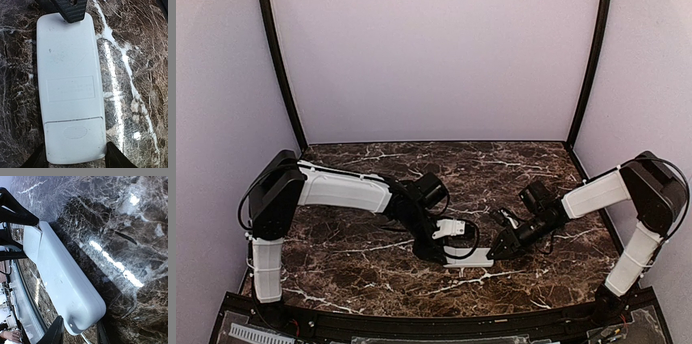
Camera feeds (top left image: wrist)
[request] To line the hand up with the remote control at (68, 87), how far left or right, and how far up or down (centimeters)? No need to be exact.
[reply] 1 cm to the left; 5 cm up
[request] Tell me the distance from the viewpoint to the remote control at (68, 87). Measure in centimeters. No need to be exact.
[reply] 10 cm
